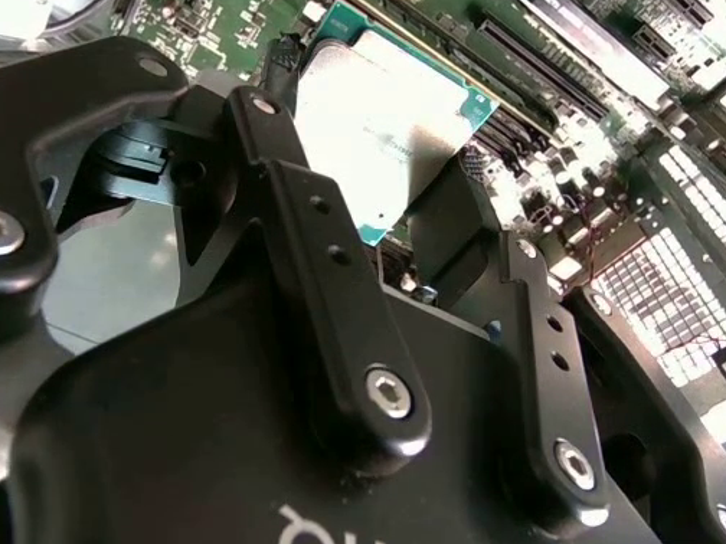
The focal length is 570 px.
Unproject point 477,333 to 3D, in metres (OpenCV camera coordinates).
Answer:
(0.021, 0.011, 0.106)

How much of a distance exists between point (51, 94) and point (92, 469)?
0.061 meters

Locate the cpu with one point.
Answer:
(372, 108)

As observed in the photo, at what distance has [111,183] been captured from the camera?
114 millimetres

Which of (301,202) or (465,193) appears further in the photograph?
(465,193)

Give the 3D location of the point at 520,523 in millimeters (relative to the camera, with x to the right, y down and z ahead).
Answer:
(20, 33, 77)

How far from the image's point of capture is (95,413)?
2.30 inches

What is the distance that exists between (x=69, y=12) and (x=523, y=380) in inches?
11.99

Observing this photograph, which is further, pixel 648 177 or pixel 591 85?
pixel 648 177

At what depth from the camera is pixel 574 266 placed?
36.2 centimetres

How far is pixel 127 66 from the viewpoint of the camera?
0.102 metres

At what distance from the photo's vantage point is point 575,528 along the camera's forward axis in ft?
0.252

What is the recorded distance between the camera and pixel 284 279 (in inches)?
3.27

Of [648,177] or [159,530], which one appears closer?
[159,530]

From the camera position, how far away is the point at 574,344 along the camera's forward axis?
107mm

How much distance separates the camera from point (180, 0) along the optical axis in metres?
0.270

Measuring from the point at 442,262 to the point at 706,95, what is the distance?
24.8 centimetres
